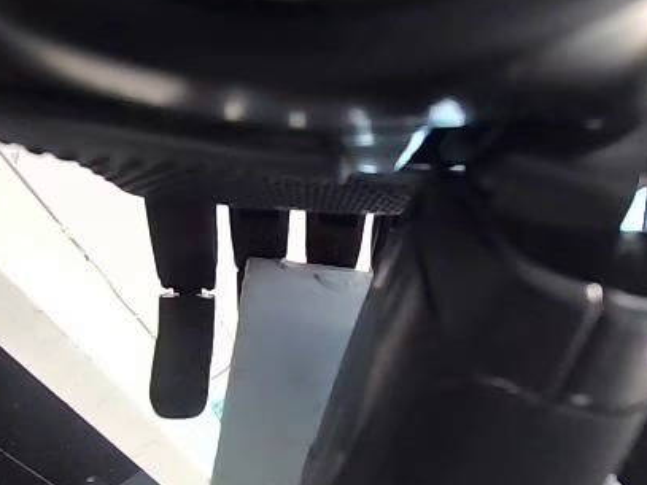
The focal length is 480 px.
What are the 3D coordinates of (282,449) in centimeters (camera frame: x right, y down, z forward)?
(-0.9, 4.2, 9.3)

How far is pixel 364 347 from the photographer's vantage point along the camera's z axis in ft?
0.199

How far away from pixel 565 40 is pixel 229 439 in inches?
3.39

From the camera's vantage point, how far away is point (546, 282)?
4.7 cm

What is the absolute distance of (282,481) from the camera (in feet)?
0.301

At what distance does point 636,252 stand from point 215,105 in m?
0.048

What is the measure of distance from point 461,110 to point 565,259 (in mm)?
19

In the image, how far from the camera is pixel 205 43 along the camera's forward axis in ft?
0.156

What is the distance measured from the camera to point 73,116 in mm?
51

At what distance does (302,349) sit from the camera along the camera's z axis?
101mm

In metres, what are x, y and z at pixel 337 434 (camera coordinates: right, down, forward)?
(0.002, 0.027, 0.063)

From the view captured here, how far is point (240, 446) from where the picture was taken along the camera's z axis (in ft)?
0.307

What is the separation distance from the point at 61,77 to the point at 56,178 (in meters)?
0.929

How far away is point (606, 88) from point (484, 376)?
0.103 ft

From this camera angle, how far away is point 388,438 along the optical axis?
5.5 centimetres

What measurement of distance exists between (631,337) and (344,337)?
0.208 ft

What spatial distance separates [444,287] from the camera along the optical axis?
5.1cm

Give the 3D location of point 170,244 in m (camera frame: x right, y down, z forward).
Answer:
(-0.038, 0.001, 0.122)
